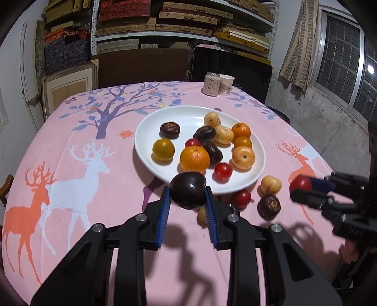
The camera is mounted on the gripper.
Is the spot at pixel [174, 62] more in the foreground than the white ceramic plate at [151, 127]? Yes or no?
no
Is the spot at pixel [215, 226] more in the foreground than the pink deer-print tablecloth at [94, 188]? Yes or no?
yes
Is the spot at pixel [172, 103] more in the foreground than the spot at pixel [68, 123]? Yes or no?
no
